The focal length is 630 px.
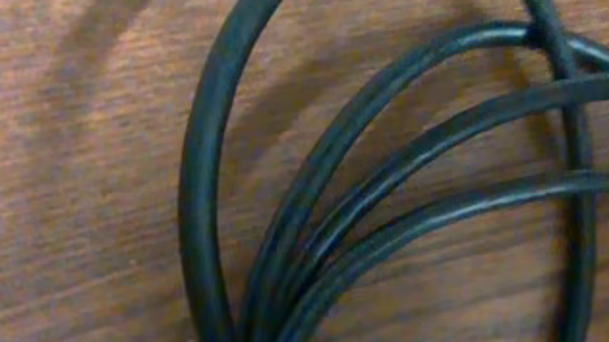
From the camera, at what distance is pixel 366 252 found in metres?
0.12

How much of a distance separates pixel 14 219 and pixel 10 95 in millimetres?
23

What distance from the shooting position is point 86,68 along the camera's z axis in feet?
0.42

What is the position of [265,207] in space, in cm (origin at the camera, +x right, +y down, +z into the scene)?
(-0.7, 0.7, 12.7)

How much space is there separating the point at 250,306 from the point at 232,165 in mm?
28

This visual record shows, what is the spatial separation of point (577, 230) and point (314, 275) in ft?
0.20

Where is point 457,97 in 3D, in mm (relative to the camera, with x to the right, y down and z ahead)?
(34, -16, 137)

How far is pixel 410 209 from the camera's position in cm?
13.1

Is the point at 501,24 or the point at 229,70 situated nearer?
the point at 229,70

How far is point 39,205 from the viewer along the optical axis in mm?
123

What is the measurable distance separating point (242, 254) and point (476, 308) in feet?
0.16

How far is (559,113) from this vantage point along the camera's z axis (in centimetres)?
14.0

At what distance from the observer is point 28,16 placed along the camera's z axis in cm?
13.0

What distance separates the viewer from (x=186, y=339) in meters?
0.12

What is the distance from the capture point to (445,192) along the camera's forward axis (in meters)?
0.13

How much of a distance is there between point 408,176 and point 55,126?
66 millimetres

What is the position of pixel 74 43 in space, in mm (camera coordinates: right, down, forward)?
(-42, -23, 130)

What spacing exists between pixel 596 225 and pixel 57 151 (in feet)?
0.37

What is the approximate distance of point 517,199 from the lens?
0.13 metres
